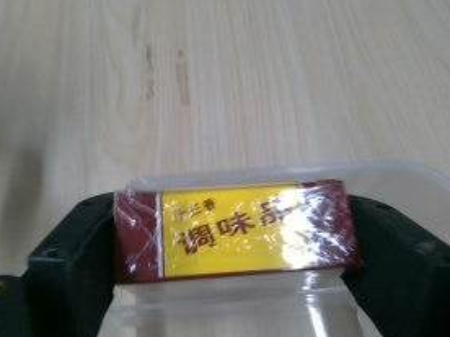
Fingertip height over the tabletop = 4.0 inches
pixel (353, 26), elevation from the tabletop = 0.0 inches
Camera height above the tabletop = 8.2 inches
